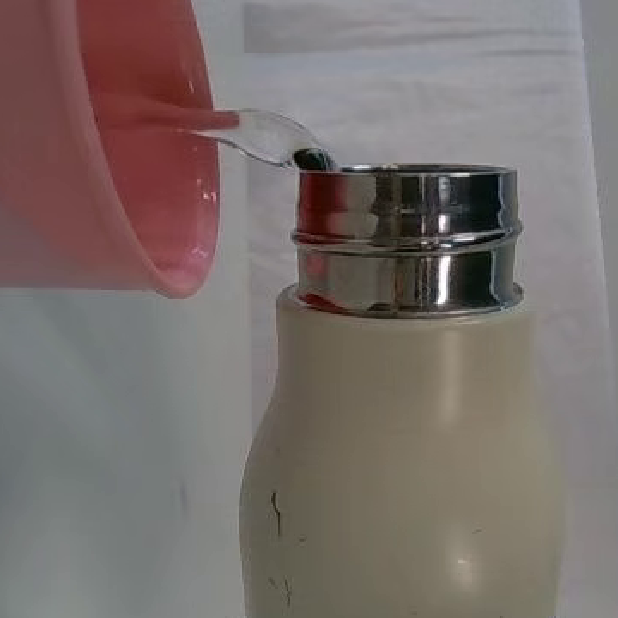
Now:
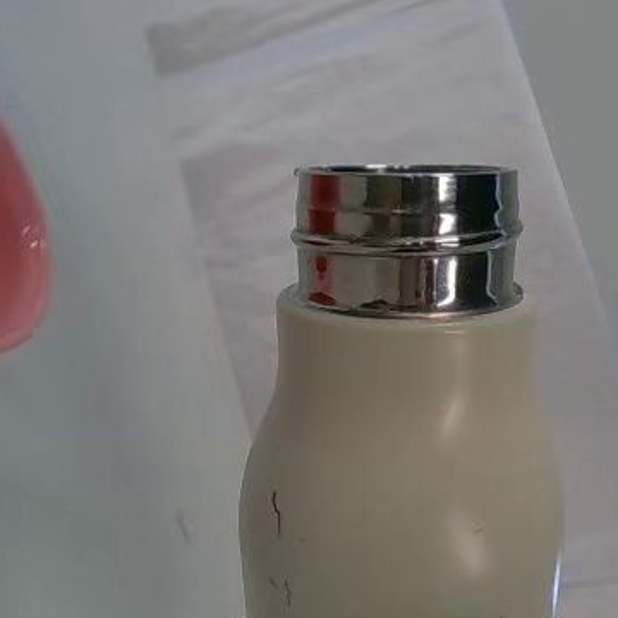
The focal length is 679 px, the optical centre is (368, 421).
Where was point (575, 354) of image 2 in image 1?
[579, 420]
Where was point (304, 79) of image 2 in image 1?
[382, 94]
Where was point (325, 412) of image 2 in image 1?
moved
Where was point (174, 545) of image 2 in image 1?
[173, 513]
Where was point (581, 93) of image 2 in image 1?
out of view
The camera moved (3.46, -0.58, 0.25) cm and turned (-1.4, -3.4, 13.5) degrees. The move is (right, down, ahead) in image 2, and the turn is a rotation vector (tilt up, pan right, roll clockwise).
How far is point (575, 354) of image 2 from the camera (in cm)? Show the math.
Match in image 1: (579, 420)
Lens distortion: small
With the camera's turn undone = (579, 420) rotated by (1.4, 3.4, -13.5) degrees = (616, 348)
Parallax in x = 616 - 575 = 41 px
Pixels from centre = 616 - 368 = 248 px
Depth = (focal length · move right - pixels from centre · move ahead) / parallax = (679 · 3.46 - 248 · 0.25) / 41 = (2349.34 - 62) / 41 = 2287.34 / 41 = 55.8 cm
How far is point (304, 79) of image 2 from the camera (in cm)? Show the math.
Match in image 1: (382, 94)
Lens distortion: small
With the camera's turn undone = (382, 94) rotated by (1.4, 3.4, -13.5) degrees = (343, 75)
Parallax in x = 343 - 304 = 39 px
Pixels from centre = 343 - 368 = -25 px
Depth = (focal length · move right - pixels from centre · move ahead) / parallax = (679 · 3.46 - (-25) · 0.25) / 39 = (2349.34 - (-6.25)) / 39 = 2355.59 / 39 = 60.4 cm
